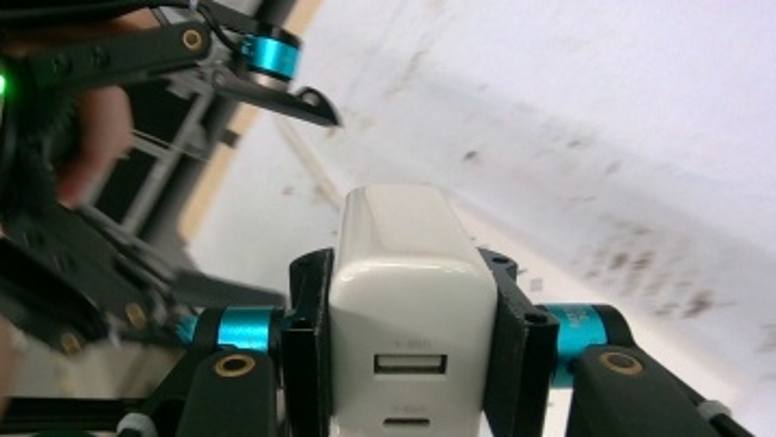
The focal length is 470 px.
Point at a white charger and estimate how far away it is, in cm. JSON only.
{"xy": [411, 299], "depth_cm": 8.1}
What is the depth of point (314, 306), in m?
0.084
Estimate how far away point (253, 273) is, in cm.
49.5
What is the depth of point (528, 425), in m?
0.081
